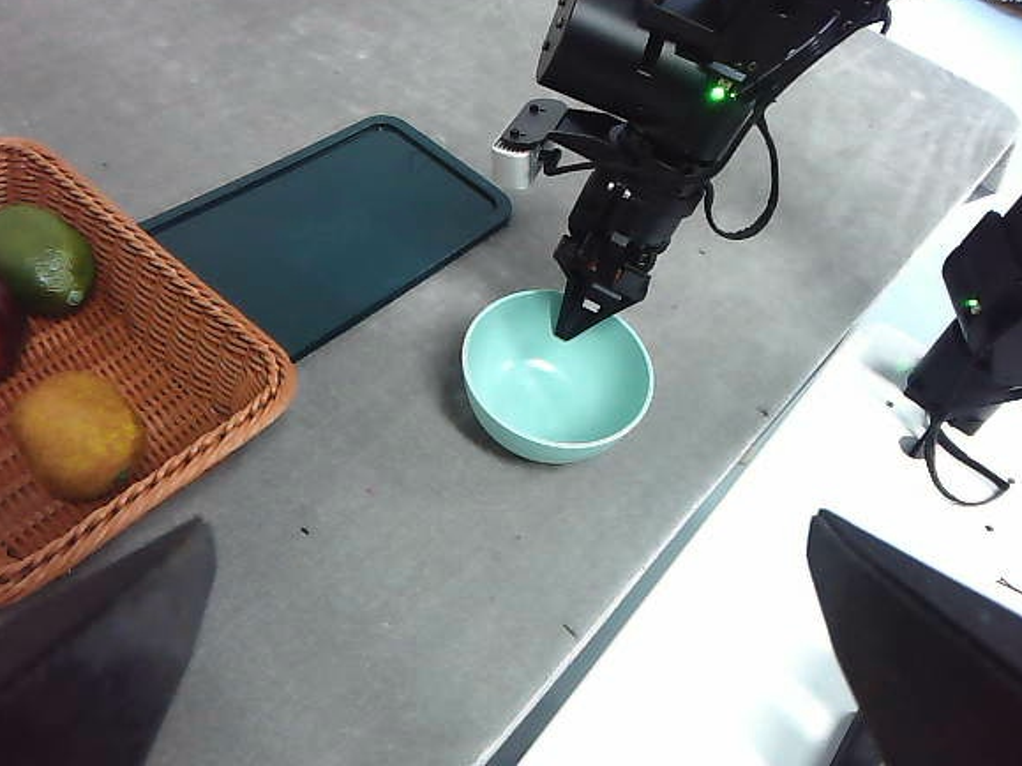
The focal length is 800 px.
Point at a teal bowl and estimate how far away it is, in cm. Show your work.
Position in the image: (558, 382)
Edges: (463, 341), (641, 418)
Size in the image = √((641 − 463)² + (418 − 341)²) = 194 px
Real size ≈ 11.9 cm
Distance from the camera = focal length × real size / size in the image = 800 × 11.9 / 194 = 49.1 cm
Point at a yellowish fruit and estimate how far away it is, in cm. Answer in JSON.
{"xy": [80, 435], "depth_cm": 40.9}
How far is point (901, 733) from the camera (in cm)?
9.8
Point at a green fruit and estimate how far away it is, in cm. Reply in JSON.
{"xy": [34, 256], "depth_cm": 46.9}
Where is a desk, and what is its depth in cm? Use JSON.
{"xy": [380, 25], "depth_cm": 80.8}
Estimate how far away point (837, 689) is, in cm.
44.6
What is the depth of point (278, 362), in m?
0.445
